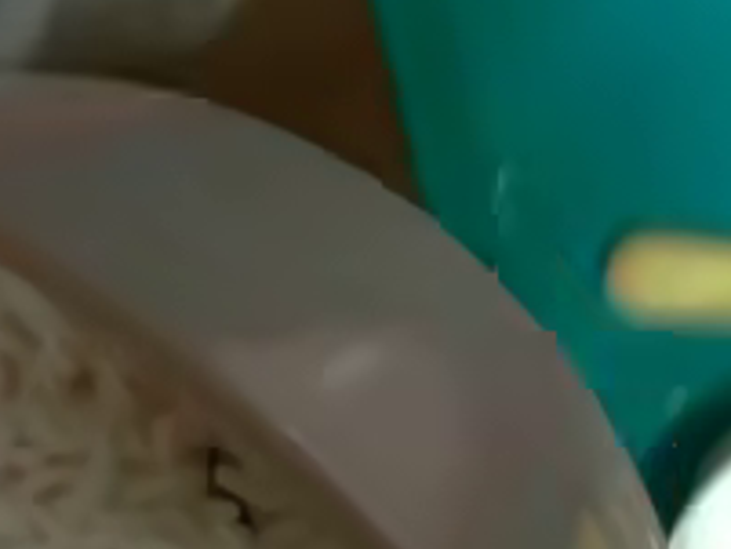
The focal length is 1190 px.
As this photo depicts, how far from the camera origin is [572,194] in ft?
1.016

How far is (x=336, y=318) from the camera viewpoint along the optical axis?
76mm

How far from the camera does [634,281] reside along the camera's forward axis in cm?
30.3

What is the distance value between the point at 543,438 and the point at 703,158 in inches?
9.12

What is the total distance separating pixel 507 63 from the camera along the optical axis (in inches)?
11.96

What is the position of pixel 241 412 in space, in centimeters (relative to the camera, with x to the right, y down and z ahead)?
(-0.6, 0.7, 6.4)

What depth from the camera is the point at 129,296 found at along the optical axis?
6.6cm

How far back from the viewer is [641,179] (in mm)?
305

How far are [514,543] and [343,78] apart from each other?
0.252 metres

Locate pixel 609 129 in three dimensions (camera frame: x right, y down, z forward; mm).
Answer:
(63, -38, 303)

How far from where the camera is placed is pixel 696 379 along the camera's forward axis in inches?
12.47

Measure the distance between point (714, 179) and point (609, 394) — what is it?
0.218 ft

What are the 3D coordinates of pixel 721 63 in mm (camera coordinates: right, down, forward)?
(90, -54, 293)

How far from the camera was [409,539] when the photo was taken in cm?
6.4

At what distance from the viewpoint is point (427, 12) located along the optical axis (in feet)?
0.991

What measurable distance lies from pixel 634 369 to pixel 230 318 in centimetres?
26.4
